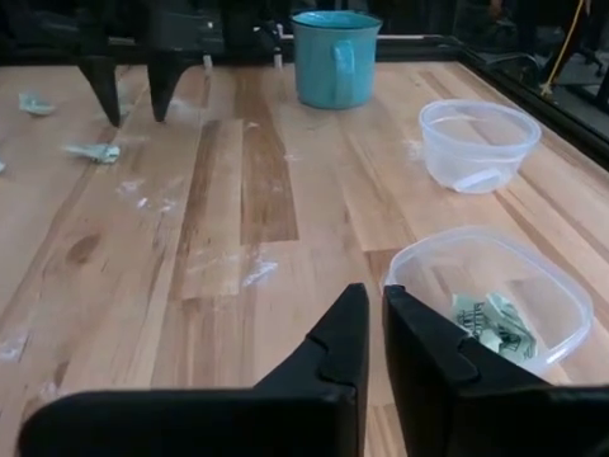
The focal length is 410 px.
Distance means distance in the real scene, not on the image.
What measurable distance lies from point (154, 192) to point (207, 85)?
0.903 ft

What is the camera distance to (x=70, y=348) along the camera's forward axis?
23.7cm

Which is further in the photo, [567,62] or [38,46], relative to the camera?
[567,62]

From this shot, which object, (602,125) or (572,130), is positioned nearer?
(572,130)

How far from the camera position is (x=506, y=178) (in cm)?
35.3

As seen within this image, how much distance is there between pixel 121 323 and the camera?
25.1 centimetres

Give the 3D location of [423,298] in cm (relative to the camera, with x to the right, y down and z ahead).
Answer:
(7.7, 4.5, 25.9)

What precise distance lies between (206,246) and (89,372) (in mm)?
110

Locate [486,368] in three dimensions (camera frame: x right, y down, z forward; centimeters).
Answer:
(2.8, 2.1, 6.0)

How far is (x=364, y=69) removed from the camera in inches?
19.26

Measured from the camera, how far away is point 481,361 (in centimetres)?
6.3

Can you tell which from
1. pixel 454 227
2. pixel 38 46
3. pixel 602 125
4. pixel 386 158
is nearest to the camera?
pixel 454 227

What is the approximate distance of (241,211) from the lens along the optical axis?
342 mm

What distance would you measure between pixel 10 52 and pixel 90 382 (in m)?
0.629

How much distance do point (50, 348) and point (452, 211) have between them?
0.295m

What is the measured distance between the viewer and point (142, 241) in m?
0.312

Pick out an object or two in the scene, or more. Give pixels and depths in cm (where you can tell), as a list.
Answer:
- teal mug [334,57]: 46.6 cm
- bin [486,305]: 21.4 cm
- empty container [480,142]

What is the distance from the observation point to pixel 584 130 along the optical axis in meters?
0.428
